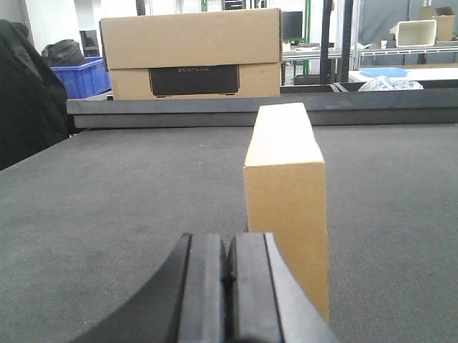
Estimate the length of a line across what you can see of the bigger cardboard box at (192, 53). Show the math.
Real size ≈ 47.4 cm
Edges: (104, 56), (281, 52)
Size in pixels = √((281 − 104)² + (56 − 52)²) = 177 px
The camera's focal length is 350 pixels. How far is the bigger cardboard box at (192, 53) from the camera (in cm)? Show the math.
Distance = focal length × real size ÷ size in pixels = 350 × 47.4 ÷ 177 = 93.7 cm
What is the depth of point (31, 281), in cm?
37.8
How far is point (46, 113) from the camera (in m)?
1.16
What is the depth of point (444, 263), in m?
0.36
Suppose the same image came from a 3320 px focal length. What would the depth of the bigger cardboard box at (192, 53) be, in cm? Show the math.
Distance = focal length × real size ÷ size in pixels = 3320 × 47.4 ÷ 177 = 889.1 cm
